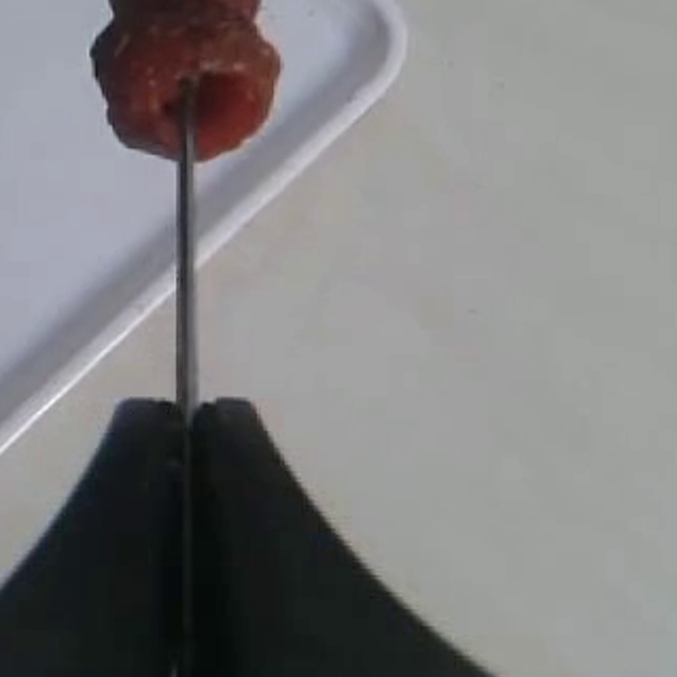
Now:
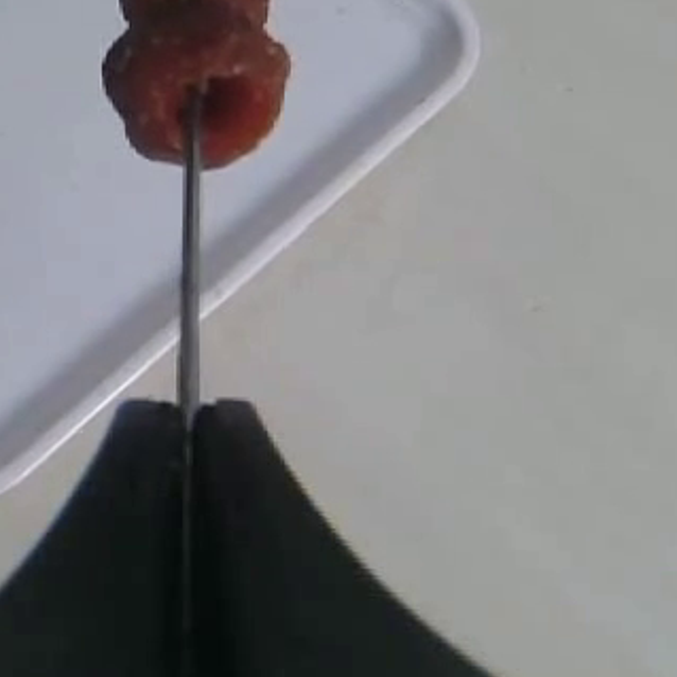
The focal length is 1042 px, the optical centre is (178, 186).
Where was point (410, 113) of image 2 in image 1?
[338, 113]
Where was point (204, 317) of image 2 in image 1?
[127, 335]
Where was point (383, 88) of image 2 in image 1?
[310, 87]
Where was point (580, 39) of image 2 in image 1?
[511, 31]
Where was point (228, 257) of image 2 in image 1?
[151, 271]
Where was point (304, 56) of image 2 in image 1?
hidden
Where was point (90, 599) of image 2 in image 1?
on the gripper
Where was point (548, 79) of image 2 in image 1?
[479, 73]
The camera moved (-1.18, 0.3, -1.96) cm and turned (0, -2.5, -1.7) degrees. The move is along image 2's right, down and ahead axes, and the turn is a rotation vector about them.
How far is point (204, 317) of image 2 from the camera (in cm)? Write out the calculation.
In image 1: (127, 335)
Lens distortion: small
Without the rotation = (127, 335) rotated by (0, 2.5, 1.7) degrees = (168, 334)
Shift in x = 168 - 204 = -36 px
Pixels from centre = 168 - 178 = -10 px
Depth = (focal length * move right - pixels from centre * move ahead) / shift = (1042 * (-1.18) - (-10) * (-1.96)) / (-36) = (-1229.56 - 19.6) / (-36) = -1249.16 / (-36) = 34.7 cm
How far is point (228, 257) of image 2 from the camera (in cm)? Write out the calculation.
In image 1: (151, 271)
Lens distortion: small
Without the rotation = (151, 271) rotated by (0, 2.5, 1.7) degrees = (194, 271)
Shift in x = 194 - 228 = -34 px
Pixels from centre = 194 - 178 = 16 px
Depth = (focal length * move right - pixels from centre * move ahead) / shift = (1042 * (-1.18) - 16 * (-1.96)) / (-34) = (-1229.56 - (-31.36)) / (-34) = -1198.2 / (-34) = 35.2 cm
